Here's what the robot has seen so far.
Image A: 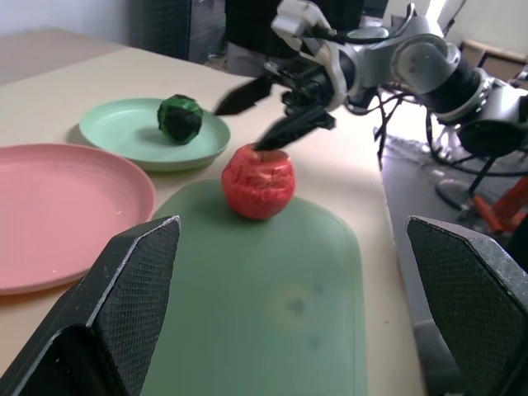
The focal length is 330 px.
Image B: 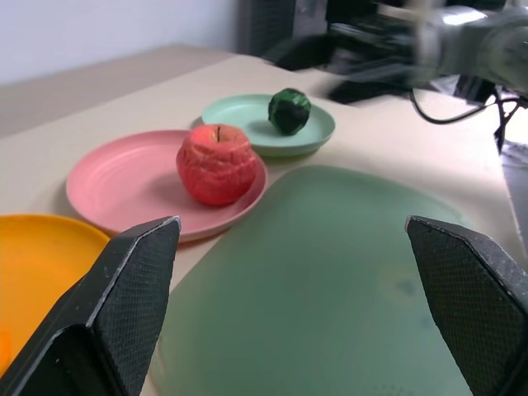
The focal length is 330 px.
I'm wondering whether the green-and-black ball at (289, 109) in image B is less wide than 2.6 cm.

No

